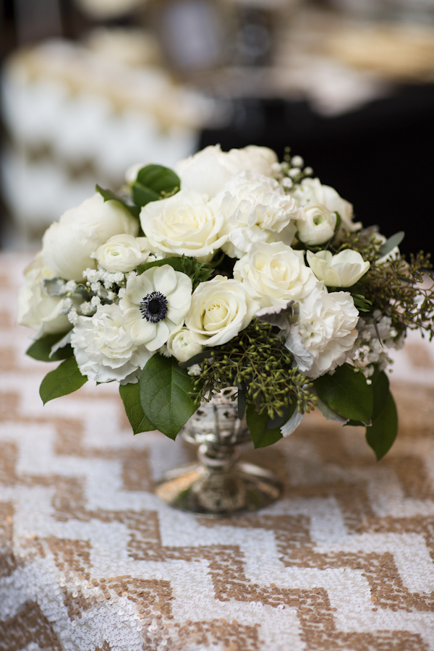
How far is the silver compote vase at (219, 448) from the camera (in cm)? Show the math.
Edges: (203, 402), (257, 509)
True size ~ 12.0 cm
Apparent size = sqrt((257 - 203)**2 + (509 - 402)**2) = 120 px
Focal length ~ 1550 px
Distance = focal length * true size / apparent size = 1550 * 12.0 / 120 = 155.0 cm
